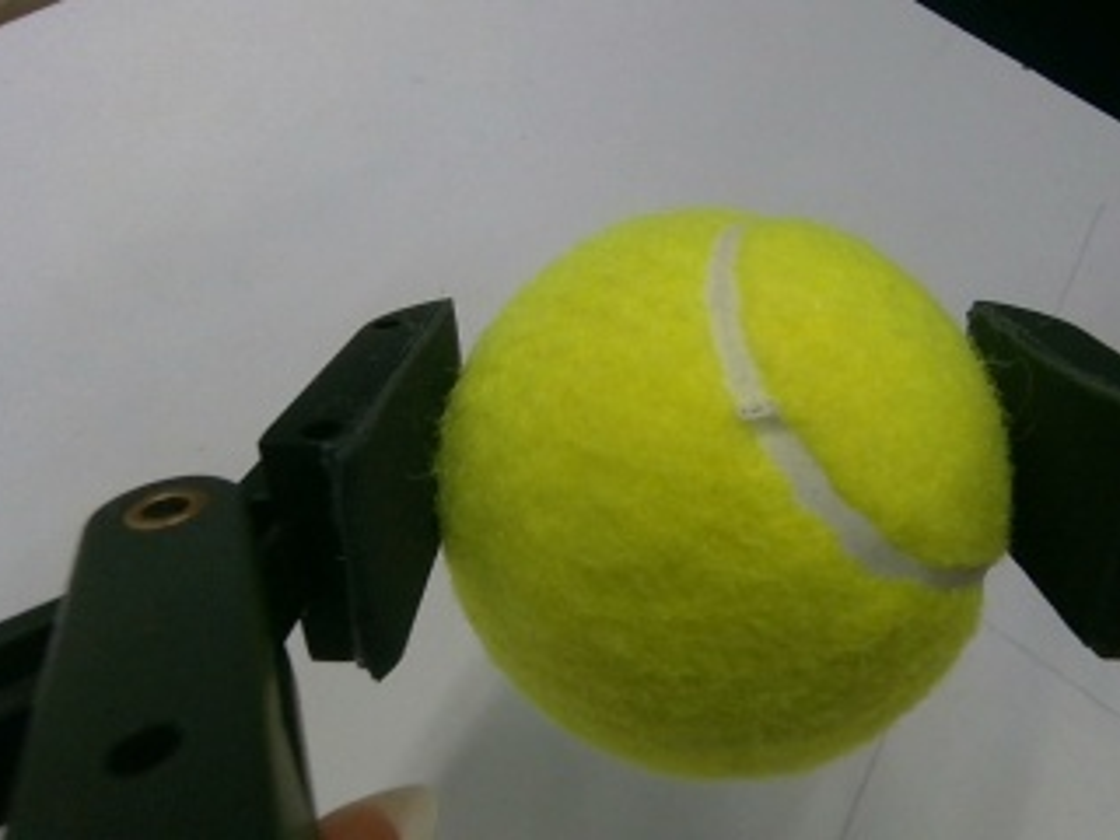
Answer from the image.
### Quick check: width of the yellow-green tennis ball?
A: 2.5in
B: 1.3in
A

### distance camera the yellow-green tennis ball
A: 2.8in
B: 1.5in
C: 10.5in
D: 5.4in
A

